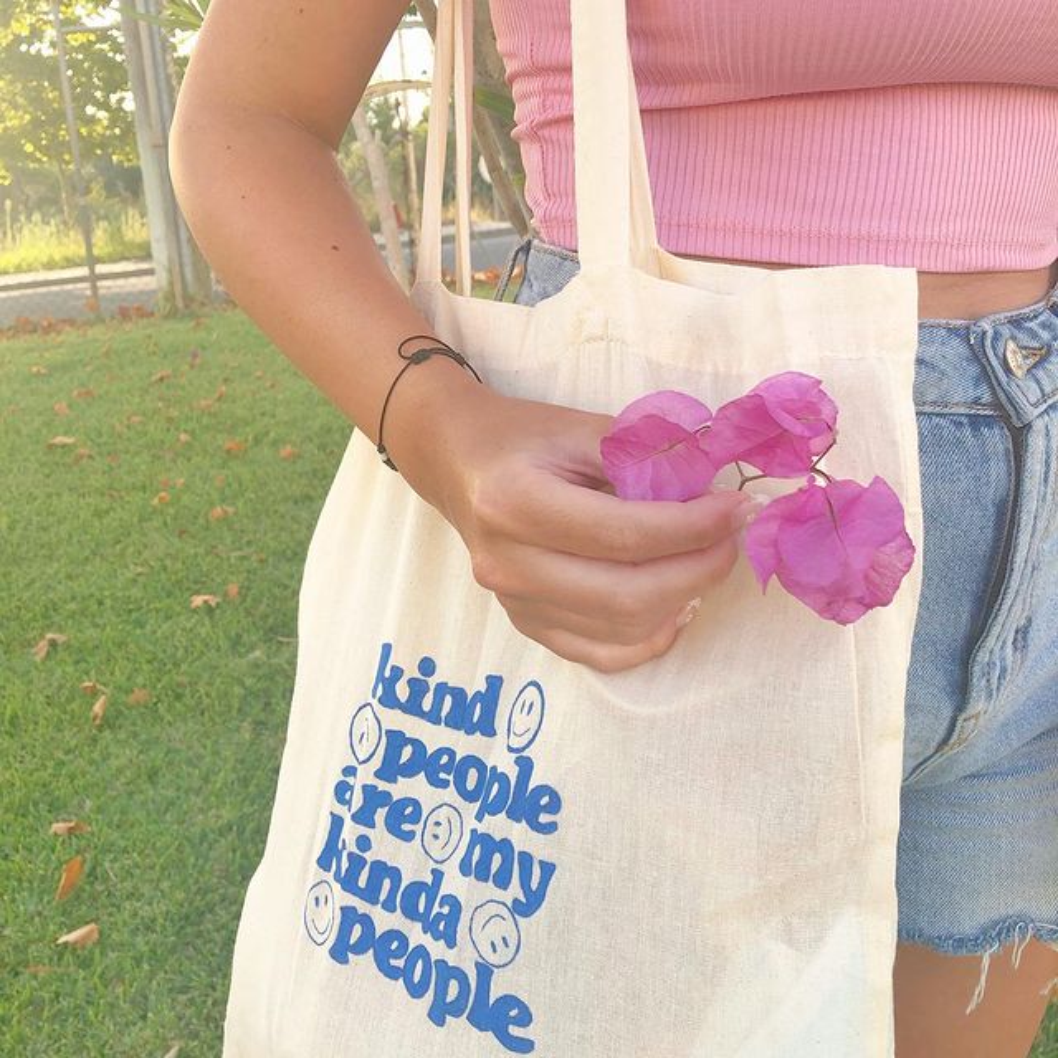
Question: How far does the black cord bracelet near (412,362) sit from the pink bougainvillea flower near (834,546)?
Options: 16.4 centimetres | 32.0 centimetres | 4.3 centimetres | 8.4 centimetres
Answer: 16.4 centimetres

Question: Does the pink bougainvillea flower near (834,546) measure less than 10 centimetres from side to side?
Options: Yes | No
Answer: Yes

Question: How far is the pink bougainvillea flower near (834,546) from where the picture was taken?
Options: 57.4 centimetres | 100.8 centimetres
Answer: 57.4 centimetres

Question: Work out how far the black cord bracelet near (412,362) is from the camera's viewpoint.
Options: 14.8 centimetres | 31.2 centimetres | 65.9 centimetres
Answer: 65.9 centimetres

